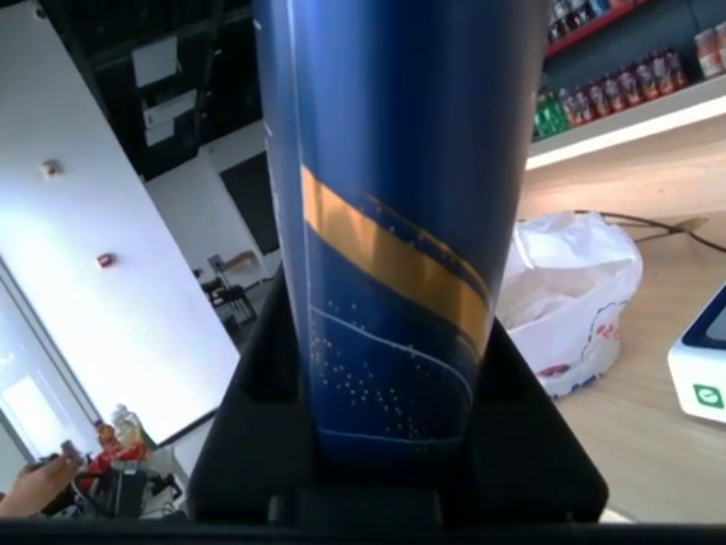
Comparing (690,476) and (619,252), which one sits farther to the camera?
(619,252)

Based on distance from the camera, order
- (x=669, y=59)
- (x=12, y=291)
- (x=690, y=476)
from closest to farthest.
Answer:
(x=690, y=476) < (x=669, y=59) < (x=12, y=291)

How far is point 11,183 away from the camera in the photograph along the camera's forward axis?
2.965m

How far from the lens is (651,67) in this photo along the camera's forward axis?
192.8cm

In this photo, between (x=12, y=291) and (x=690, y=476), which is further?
(x=12, y=291)

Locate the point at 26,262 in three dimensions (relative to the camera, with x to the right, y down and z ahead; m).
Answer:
(-2.151, -0.062, 3.002)

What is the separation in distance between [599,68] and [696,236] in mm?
2102

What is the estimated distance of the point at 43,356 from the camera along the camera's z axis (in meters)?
3.060

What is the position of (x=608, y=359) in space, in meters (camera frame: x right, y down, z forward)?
(0.221, 0.079, 0.457)

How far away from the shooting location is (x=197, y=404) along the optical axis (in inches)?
133.20

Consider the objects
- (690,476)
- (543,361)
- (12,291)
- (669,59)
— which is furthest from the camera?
(12,291)

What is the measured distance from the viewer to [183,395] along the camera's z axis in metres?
3.351

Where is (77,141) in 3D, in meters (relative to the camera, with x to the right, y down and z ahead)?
(-1.862, -0.855, 3.092)

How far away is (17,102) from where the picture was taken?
116.88 inches

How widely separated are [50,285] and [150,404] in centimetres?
102.4

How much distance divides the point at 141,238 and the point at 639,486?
11.066 ft

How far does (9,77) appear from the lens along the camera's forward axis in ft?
9.688

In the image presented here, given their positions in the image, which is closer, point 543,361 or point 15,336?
point 543,361

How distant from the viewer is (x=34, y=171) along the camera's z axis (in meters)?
3.007

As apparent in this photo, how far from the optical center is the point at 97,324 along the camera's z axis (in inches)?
124.09

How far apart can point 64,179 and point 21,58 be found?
796mm

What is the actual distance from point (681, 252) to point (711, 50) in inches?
66.13

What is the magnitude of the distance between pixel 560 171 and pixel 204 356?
301.9 centimetres
